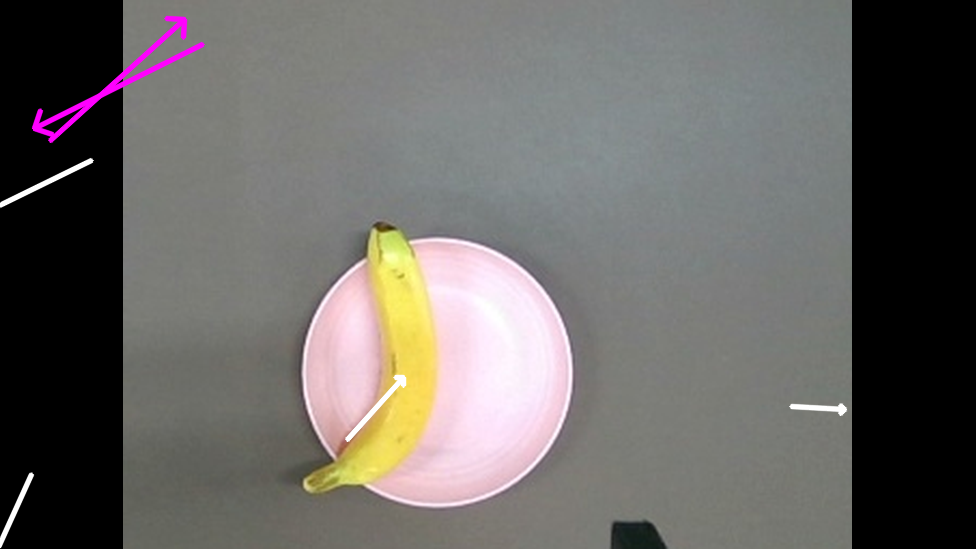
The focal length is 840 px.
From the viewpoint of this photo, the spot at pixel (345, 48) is 61.3 cm away.
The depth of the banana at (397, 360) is 57.7 cm.
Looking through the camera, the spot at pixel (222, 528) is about 62.8 cm away.
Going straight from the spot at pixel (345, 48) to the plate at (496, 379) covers 27.2 cm.
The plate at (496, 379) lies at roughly 62.6 cm from the camera.
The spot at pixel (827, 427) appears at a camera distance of 65.4 cm.
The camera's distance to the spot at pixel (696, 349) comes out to 64.4 cm.
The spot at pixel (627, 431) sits 64.4 cm from the camera.
